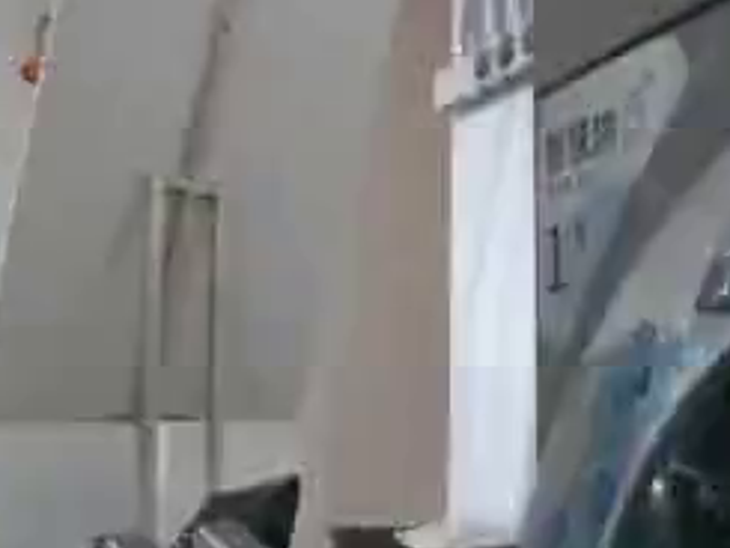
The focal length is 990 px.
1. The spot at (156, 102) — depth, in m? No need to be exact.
1.49 m.
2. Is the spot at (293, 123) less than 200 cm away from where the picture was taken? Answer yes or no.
Yes.
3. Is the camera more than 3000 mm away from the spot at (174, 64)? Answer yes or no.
No.
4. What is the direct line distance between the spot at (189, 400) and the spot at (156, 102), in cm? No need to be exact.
48 cm.
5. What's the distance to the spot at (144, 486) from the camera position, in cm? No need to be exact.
155 cm.
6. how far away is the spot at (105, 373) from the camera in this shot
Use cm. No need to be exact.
154 cm.
